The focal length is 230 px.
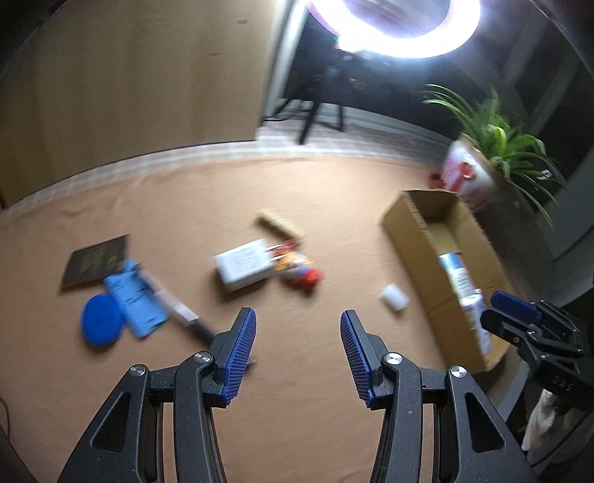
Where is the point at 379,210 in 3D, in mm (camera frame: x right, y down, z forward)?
(127, -67, 335)

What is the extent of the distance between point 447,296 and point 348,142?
36.2 cm

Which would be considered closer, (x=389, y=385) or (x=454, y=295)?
(x=389, y=385)

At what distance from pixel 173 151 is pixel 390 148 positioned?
18.61 inches

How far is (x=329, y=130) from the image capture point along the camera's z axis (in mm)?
441

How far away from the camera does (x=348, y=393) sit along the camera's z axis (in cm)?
18.8

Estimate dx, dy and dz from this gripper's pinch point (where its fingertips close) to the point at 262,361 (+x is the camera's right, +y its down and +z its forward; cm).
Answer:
(-3.2, 6.2, 5.7)

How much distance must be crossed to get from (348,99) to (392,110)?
17.2 cm

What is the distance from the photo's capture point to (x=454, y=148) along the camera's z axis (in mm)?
347

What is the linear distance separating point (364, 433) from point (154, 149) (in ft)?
1.524

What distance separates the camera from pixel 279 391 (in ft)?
0.580

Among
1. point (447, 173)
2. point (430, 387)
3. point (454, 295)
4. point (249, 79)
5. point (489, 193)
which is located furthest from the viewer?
point (447, 173)

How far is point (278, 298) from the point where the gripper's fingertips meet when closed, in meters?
0.095

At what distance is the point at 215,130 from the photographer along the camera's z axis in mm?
309

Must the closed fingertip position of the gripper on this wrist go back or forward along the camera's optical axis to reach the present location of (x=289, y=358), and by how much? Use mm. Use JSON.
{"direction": "forward", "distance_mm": 64}

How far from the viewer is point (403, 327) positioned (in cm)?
24.1

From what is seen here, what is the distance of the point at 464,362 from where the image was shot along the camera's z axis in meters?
0.199

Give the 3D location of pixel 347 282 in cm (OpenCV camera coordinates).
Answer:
(5.6, 3.3, 25.4)

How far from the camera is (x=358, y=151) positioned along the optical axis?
425 millimetres

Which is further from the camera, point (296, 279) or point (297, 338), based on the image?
point (296, 279)

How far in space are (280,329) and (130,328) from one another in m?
0.147

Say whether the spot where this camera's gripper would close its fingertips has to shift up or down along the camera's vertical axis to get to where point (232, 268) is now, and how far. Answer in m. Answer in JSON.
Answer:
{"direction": "up", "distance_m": 0.021}

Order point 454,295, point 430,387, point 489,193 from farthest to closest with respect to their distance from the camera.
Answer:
point 489,193, point 454,295, point 430,387

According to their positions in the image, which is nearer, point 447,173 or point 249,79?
point 249,79

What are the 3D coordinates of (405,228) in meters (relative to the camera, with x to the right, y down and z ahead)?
(0.140, -0.032, 0.272)

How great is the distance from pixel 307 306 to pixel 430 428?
219 mm

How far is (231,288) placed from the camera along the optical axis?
0.205m
